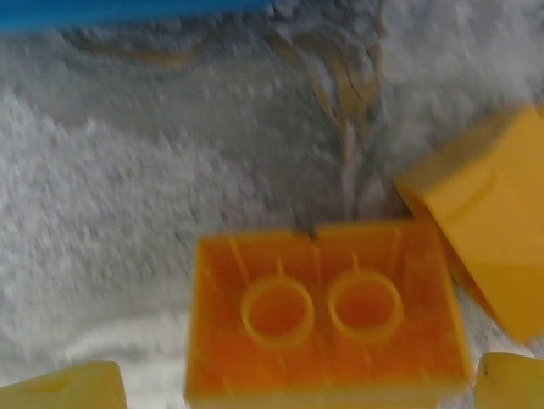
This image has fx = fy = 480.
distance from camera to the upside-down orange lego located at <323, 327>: 3.4 inches
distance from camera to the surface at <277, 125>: 4.2 inches
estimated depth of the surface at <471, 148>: 3.4 inches
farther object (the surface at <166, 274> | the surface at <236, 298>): the surface at <166, 274>
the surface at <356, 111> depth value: 4.1 inches
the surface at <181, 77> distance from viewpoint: 4.2 inches
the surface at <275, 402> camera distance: 3.1 inches
